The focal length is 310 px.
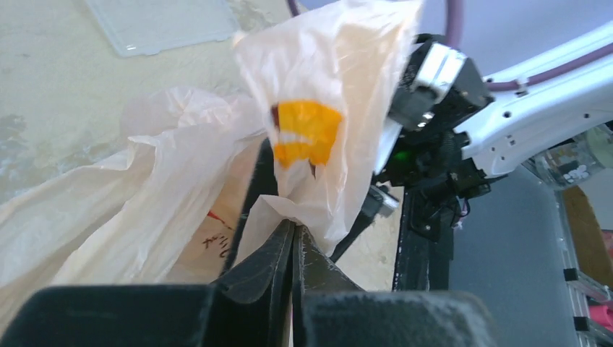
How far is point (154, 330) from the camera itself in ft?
0.099

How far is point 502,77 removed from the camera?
26.7 cm

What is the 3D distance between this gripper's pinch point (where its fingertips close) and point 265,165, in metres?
0.047

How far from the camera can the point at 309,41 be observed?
125 millimetres

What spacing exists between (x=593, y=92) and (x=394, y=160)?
164 millimetres

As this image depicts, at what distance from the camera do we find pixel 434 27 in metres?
0.642

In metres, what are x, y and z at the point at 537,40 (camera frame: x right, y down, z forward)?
(0.452, -0.271, 0.614)

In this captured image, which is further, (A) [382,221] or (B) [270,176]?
(A) [382,221]

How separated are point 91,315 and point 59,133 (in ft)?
1.309

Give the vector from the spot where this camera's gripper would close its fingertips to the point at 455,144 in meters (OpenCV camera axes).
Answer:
(0.131, -0.052, 0.115)

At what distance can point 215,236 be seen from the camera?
1.152 feet

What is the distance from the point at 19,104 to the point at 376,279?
1.615 ft

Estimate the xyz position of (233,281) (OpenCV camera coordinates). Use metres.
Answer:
(-0.019, 0.026, 0.076)

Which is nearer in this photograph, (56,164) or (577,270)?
(56,164)

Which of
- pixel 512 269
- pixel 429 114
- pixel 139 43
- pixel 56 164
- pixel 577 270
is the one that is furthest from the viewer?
pixel 577 270

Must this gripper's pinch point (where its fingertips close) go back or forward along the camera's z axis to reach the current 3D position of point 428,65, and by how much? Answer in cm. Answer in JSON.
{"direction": "forward", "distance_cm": 3.3}

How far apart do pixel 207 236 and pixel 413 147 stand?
0.788 ft

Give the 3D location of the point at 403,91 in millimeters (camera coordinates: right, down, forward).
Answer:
(55, -51, 187)

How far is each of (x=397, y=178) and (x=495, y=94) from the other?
111 millimetres

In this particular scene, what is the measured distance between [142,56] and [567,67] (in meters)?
0.478

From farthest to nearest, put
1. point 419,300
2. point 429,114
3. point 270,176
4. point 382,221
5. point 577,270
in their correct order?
point 577,270
point 382,221
point 429,114
point 270,176
point 419,300

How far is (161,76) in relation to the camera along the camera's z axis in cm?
42.4

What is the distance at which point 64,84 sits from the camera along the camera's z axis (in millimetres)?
357

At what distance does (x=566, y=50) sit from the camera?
0.826 ft

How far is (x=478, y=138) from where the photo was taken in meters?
0.266

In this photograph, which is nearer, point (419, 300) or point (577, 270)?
point (419, 300)

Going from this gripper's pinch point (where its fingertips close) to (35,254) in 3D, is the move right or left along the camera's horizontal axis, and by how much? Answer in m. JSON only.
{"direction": "left", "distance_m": 0.217}
